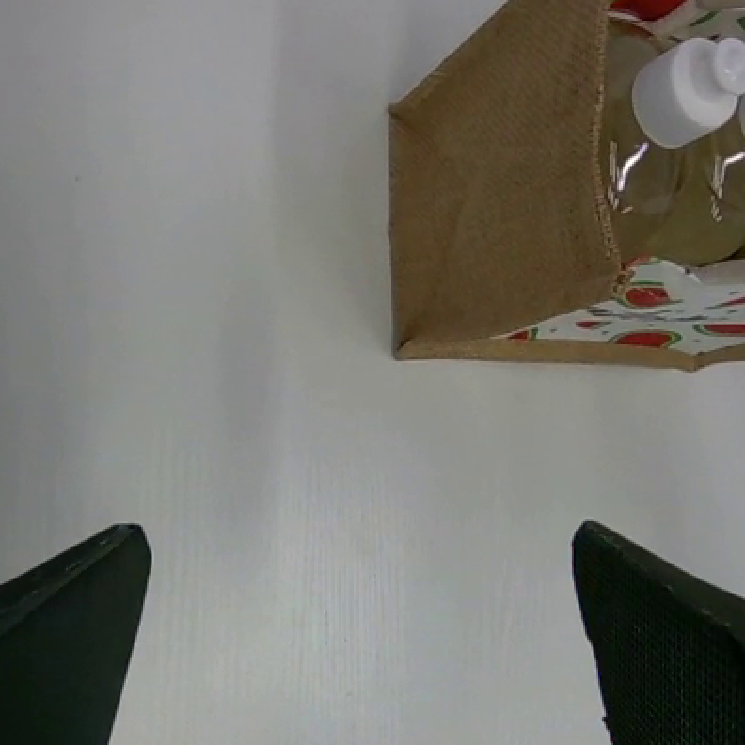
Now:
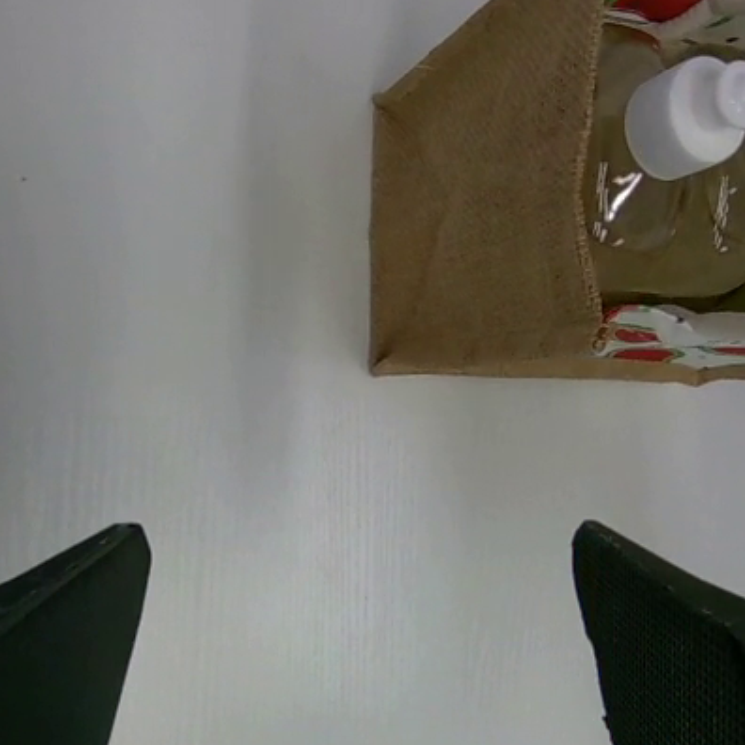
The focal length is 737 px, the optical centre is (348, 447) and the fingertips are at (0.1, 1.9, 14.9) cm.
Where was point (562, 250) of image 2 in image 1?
[581, 213]
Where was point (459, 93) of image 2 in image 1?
[472, 94]
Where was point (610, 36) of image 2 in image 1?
[612, 30]
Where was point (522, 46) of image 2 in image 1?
[532, 44]
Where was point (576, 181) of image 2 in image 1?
[593, 148]
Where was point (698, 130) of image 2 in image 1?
[698, 99]
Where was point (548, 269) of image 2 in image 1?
[567, 232]
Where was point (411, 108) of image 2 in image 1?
[424, 113]
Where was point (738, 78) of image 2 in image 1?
[730, 51]
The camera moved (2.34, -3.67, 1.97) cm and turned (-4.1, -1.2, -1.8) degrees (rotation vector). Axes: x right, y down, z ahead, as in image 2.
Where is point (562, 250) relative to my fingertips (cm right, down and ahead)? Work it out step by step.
Match in image 1: (581, 213)
Lens distortion: small
Without the rotation = (581, 213) rotated by (4.1, 1.2, 1.8) degrees = (613, 160)
Shift in y = 160 - 250 = -90 px
Pixels from centre = 160 - 447 = -287 px
Depth = (focal length × move down - pixels from centre × move ahead) / shift = (737 × (-3.67) - (-287) × 1.97) / (-90) = (-2704.79 - (-565.39)) / (-90) = -2139.4 / (-90) = 23.8 cm
Right of the camera = (x - centre x) × depth / focal length = (562 - 348) × 23.8 / 737 = 6.9 cm
Down from the camera = (y - centre y) × depth / focal length = (250 - 447) × 23.8 / 737 = -6.4 cm
Offset = (right, down, depth) - fingertips = (6.9, -6.4, 23.8) - (0.1, 1.9, 14.9) = (6.8, -8.3, 8.9) cm
Between the fingers? no
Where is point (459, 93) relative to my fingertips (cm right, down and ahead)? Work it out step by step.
Match in image 1: (472, 94)
Lens distortion: small
Without the rotation = (472, 94) rotated by (4.1, 1.2, 1.8) degrees = (505, 30)
Shift in y = 30 - 93 = -63 px
Pixels from centre = 30 - 447 = -417 px
Depth = (focal length × move down - pixels from centre × move ahead) / shift = (737 × (-3.67) - (-417) × 1.97) / (-63) = (-2704.79 - (-821.49)) / (-63) = -1883.3 / (-63) = 29.9 cm
Right of the camera = (x - centre x) × depth / focal length = (459 - 348) × 29.9 / 737 = 4.5 cm
Down from the camera = (y - centre y) × depth / focal length = (93 - 447) × 29.9 / 737 = -14.4 cm
Offset = (right, down, depth) - fingertips = (4.5, -14.4, 29.9) - (0.1, 1.9, 14.9) = (4.4, -16.3, 15.0) cm
Between the fingers? no
